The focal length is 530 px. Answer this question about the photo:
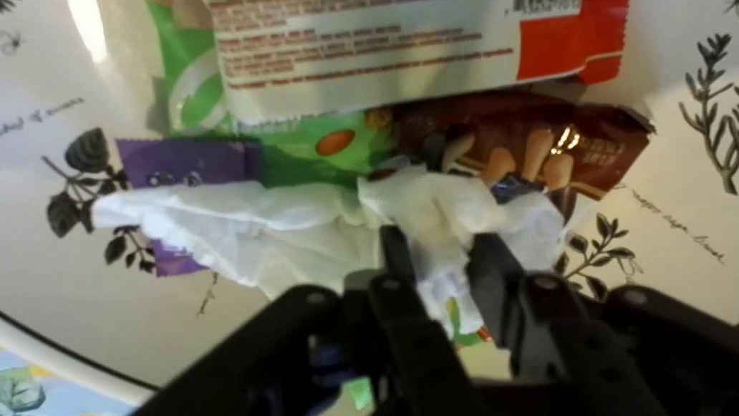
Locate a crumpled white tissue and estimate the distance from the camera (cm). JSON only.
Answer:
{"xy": [287, 235], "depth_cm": 18.1}

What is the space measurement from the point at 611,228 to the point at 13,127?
0.734ft

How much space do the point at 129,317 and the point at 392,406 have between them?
0.17m

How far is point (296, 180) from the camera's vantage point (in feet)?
0.61

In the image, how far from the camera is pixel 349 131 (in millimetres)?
177

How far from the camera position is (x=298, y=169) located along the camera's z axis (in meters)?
0.18

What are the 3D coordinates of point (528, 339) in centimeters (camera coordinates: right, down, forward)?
(3.7, 3.0, 12.3)

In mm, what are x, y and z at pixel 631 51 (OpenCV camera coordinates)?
(87, -52, 177)

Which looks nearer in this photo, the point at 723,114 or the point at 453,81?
the point at 453,81

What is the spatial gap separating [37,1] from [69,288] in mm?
107

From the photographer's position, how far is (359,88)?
0.15m

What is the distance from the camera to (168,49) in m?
0.16

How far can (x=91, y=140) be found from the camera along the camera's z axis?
195 mm

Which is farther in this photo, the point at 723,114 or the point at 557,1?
the point at 723,114

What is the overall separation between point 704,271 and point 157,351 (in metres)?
0.22

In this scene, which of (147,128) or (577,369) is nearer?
(577,369)

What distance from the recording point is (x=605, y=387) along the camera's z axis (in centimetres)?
8.7

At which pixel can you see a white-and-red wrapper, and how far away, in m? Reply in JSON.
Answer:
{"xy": [373, 57], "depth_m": 0.150}

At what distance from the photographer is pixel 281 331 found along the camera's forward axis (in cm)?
10.7
